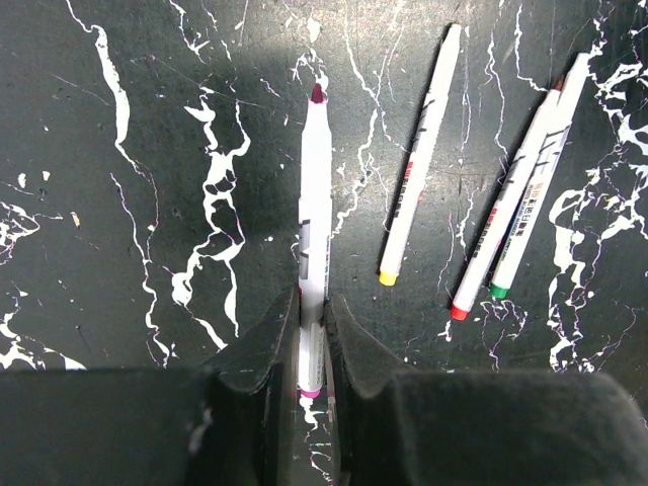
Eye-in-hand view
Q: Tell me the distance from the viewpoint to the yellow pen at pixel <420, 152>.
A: The depth is 7.5 inches.
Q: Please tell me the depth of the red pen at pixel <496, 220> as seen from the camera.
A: Roughly 8.2 inches from the viewpoint.
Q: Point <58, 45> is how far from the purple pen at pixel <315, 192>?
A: I'd say 5.5 inches.
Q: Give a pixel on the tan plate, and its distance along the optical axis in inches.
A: I don't see the tan plate anywhere in the frame.
